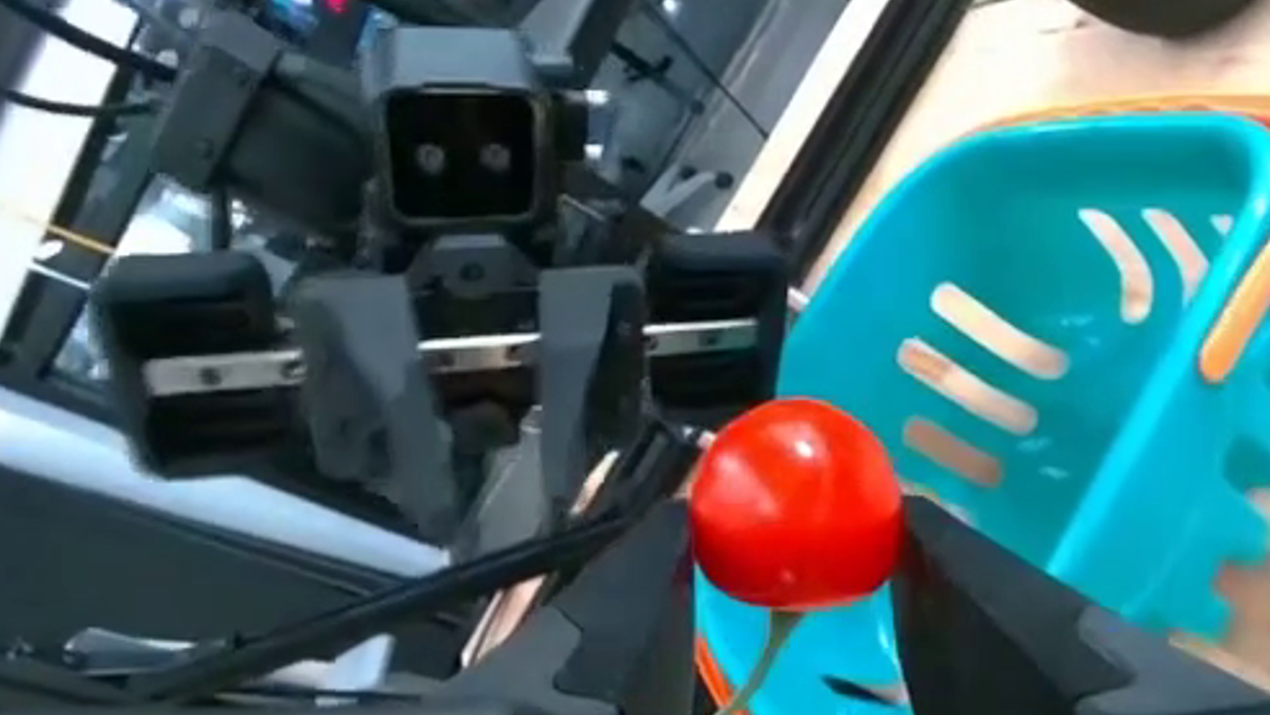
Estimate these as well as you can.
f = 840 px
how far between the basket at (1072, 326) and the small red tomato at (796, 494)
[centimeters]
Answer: around 28.8 centimeters
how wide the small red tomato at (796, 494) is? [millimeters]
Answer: around 24 millimeters
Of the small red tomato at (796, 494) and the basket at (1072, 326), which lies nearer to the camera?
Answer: the small red tomato
